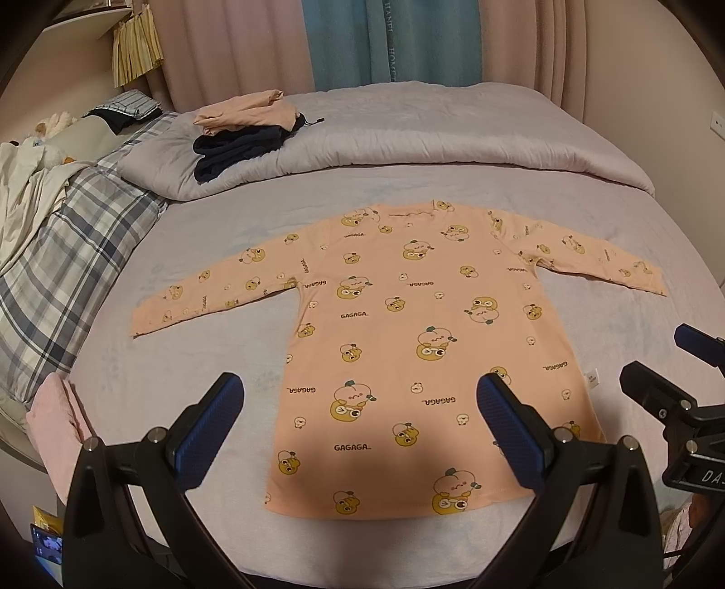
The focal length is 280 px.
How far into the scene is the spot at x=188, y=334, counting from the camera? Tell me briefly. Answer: Looks like 35.0cm.
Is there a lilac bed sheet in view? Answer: Yes
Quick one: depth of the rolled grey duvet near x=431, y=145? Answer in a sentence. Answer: The rolled grey duvet near x=431, y=145 sits about 54.3cm away.
